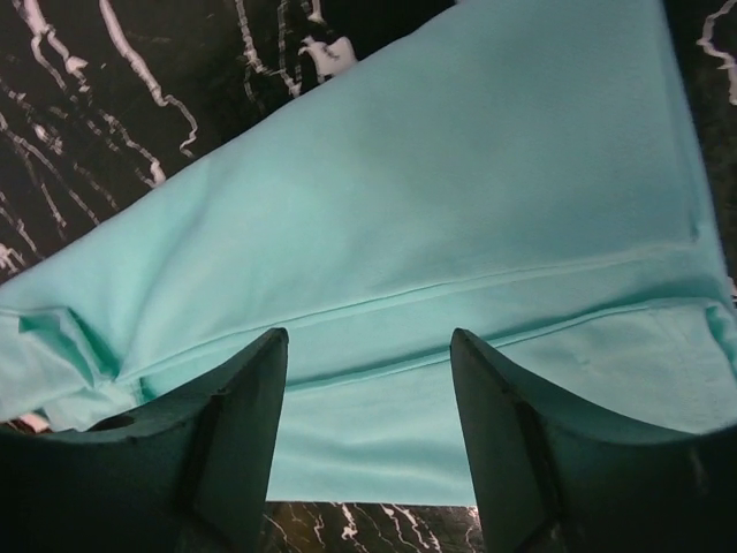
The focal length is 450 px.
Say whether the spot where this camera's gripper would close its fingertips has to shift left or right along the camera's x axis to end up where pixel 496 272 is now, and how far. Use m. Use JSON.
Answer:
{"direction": "right", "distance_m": 0.052}

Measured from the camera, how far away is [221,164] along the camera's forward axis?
0.673ft

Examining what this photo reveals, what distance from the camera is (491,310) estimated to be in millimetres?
195

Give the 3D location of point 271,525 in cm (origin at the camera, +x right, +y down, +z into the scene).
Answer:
(-9.0, 21.5, 39.4)

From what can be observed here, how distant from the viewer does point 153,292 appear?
26.6 centimetres

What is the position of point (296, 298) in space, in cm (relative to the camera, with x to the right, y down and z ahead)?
(-3.9, 0.9, 23.1)

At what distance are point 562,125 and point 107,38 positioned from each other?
201mm

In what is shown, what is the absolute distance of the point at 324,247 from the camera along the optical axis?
209mm

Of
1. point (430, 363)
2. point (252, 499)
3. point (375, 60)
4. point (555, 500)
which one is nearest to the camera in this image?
point (555, 500)

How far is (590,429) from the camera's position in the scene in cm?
7.0

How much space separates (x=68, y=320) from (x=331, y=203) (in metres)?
0.246

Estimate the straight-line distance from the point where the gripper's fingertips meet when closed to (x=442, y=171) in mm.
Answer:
74

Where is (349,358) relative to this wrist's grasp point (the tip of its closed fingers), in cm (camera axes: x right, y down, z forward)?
(-1.1, 2.2, 9.4)

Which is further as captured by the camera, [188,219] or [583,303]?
[188,219]

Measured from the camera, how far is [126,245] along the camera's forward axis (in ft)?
0.856

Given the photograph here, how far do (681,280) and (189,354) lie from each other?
0.891 ft

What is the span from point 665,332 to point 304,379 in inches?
7.20

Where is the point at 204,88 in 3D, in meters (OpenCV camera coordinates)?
(-0.075, -0.085, 0.198)

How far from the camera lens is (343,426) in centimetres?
26.9

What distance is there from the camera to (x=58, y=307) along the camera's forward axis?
0.325 meters

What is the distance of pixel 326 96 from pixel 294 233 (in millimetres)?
65

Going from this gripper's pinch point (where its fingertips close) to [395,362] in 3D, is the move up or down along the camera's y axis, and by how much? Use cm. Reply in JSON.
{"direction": "down", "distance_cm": 2.2}

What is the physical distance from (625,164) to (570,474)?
12.5 cm

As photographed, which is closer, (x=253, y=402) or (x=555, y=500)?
(x=555, y=500)

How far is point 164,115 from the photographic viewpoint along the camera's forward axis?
0.214m

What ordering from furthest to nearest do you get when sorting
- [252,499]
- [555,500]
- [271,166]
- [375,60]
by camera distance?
[271,166]
[375,60]
[252,499]
[555,500]

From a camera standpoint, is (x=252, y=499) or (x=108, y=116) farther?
(x=108, y=116)
